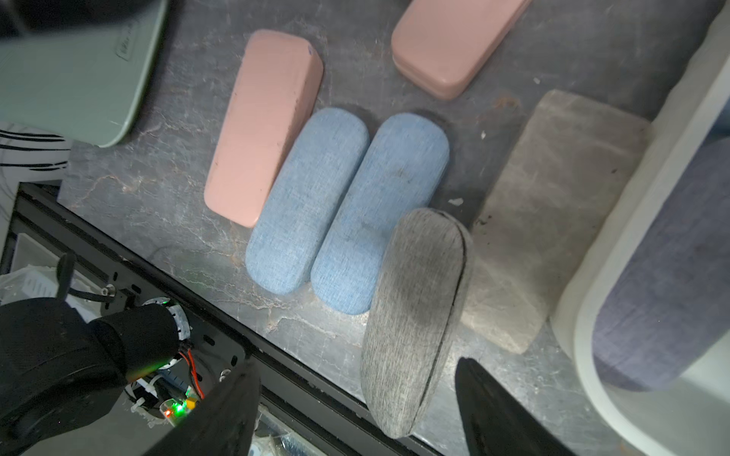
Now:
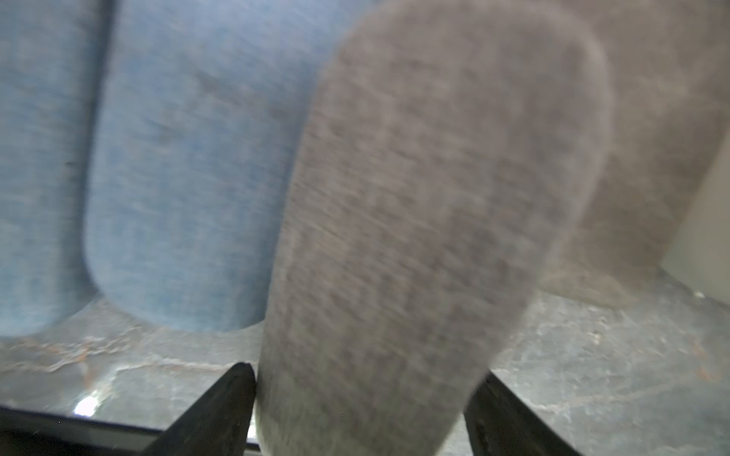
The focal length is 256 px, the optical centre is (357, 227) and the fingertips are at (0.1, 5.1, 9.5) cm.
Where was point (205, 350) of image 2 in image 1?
[319, 320]
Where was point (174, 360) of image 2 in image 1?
[305, 320]
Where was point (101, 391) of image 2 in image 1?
[272, 325]
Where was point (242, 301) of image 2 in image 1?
[358, 301]
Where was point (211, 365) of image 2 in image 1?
[320, 329]
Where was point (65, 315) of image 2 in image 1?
[293, 290]
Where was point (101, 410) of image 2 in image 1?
[268, 335]
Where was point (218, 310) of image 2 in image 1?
[349, 302]
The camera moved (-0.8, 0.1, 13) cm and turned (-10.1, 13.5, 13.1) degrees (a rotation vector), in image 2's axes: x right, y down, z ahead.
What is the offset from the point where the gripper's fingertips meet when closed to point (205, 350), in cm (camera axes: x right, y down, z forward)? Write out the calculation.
In image 1: (319, 320)
Lens distortion: small
Corrected for the turn = (319, 320) rotated by (10.1, -13.5, -13.1) degrees = (276, 288)
Shift in x = 276 - 205 = 71 px
Pixels from centre = 276 - 357 = -81 px
Depth = (focal length · move right - pixels from centre · move ahead) / shift = (256 · (-0.8) - (-81) · 13) / 71 = (-204.8 - (-1053)) / 71 = 848.2 / 71 = 11.9 cm
Right of the camera ≈ -7.1 cm
Down from the camera ≈ 5.4 cm
Offset = (right, down, depth) - fingertips = (-7.1, 5.4, 11.9) - (0.1, 5.1, 9.5) = (-7.2, 0.3, 2.4) cm
Between the fingers? no
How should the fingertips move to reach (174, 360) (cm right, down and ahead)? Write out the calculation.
In image 1: (305, 320)
Lens distortion: small
Corrected for the turn = (305, 320) rotated by (10.1, -13.5, -13.1) degrees = (261, 292)
Shift in x = 261 - 174 = 87 px
Pixels from centre = 261 - 357 = -96 px
Depth = (focal length · move right - pixels from centre · move ahead) / shift = (256 · (-0.8) - (-96) · 13) / 87 = (-204.8 - (-1248)) / 87 = 1043.2 / 87 = 12.0 cm
Right of the camera ≈ -8.6 cm
Down from the camera ≈ 5.8 cm
Offset = (right, down, depth) - fingertips = (-8.6, 5.8, 12.0) - (0.1, 5.1, 9.5) = (-8.7, 0.7, 2.5) cm
Between the fingers? no
